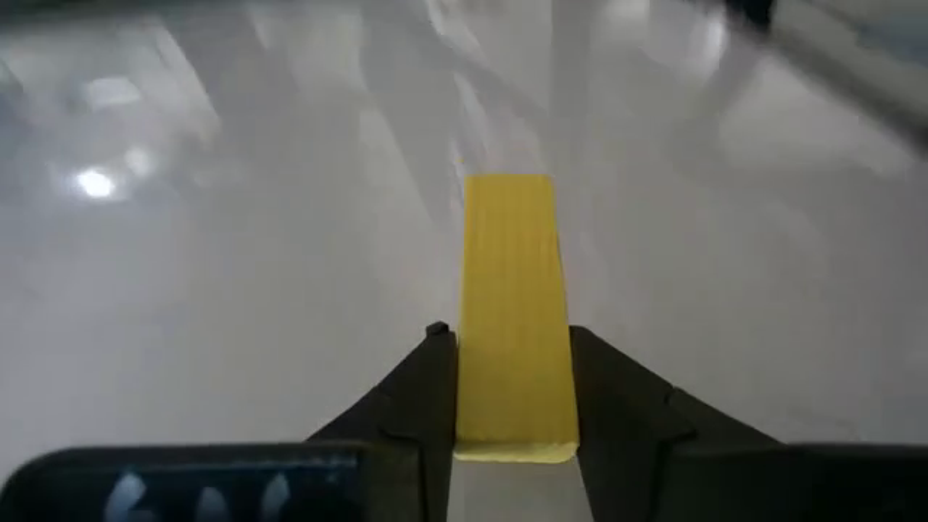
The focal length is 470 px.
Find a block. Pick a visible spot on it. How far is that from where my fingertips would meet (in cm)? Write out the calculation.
Where the fingertips would meet: at (512, 347), depth ≈ 11.0 cm
Block: at (511, 311), depth ≈ 10.6 cm
Ahead = object depth − fingertip depth = 10.6 − 11.0 = -0.4 cm
Right of the fingertips ≈ -0.1 cm
Down from the fingertips ≈ -0.9 cm
Total distance = √(ahead² + right² + down²) = √((-0.4)² + (-0.1)² + (-0.9)²) = 1.0 cm
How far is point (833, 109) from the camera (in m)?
0.22
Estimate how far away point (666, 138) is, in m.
0.21
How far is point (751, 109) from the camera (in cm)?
22.2
